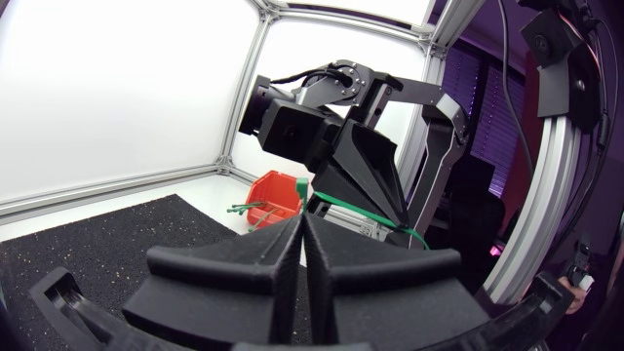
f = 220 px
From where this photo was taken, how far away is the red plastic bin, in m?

0.775 m, roughly.

